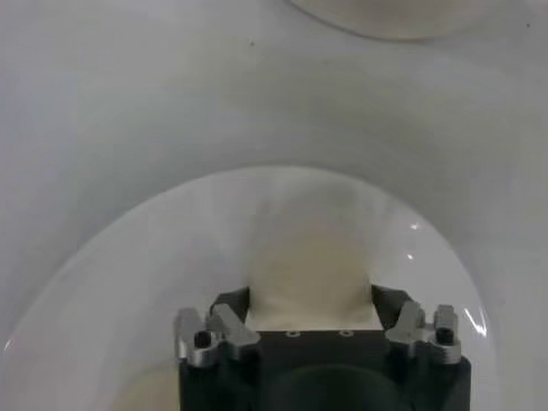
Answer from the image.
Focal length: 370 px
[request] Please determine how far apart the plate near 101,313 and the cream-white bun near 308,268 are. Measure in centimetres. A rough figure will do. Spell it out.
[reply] Twelve centimetres.
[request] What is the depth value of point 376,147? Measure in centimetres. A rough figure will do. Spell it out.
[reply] Twenty-six centimetres.
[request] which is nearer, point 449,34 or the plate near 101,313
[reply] The plate near 101,313.
